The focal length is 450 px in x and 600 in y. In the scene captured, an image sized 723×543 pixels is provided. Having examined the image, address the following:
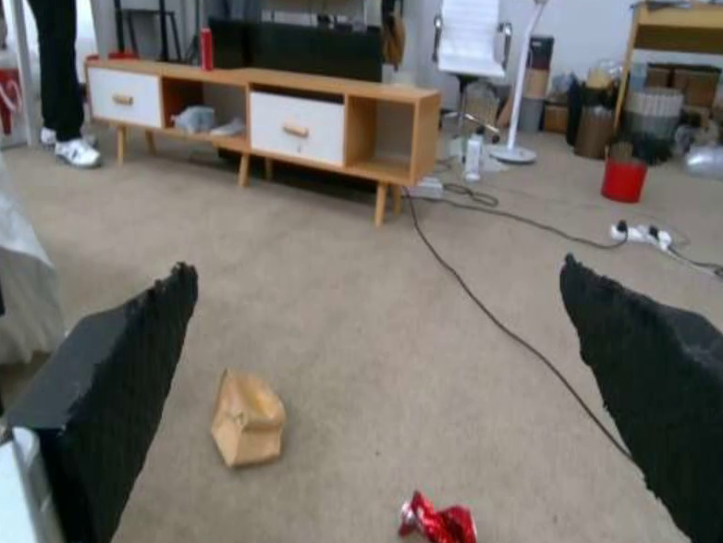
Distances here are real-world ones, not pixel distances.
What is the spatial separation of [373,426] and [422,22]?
413.3 centimetres

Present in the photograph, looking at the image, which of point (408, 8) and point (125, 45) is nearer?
point (125, 45)

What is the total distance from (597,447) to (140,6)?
4199 millimetres

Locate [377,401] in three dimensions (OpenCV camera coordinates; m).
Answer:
(0.035, 0.205, 0.946)

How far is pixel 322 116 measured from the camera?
178.3 cm

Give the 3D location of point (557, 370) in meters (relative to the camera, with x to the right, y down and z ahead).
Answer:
(0.468, 0.177, 1.087)

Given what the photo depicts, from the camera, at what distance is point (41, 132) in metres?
2.269

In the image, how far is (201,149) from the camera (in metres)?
2.551

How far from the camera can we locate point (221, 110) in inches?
84.70

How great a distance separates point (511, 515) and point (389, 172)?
3.915ft

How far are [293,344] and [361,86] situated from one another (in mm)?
1011

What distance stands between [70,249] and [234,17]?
148.0 centimetres

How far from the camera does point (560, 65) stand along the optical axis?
4052mm

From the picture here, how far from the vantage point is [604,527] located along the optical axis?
0.738m

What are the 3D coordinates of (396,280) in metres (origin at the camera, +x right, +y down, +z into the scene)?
(0.109, 0.021, 1.415)

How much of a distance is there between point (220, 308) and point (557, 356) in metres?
0.874

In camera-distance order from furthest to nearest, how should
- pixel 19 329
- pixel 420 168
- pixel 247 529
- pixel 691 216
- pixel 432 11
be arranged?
1. pixel 432 11
2. pixel 691 216
3. pixel 420 168
4. pixel 19 329
5. pixel 247 529

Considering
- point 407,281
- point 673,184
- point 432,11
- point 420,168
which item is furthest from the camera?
point 432,11

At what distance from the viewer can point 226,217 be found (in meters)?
1.745

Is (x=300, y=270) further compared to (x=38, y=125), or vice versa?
(x=38, y=125)

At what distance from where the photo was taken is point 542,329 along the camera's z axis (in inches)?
48.94

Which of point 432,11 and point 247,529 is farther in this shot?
point 432,11

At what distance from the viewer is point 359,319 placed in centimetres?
121.1
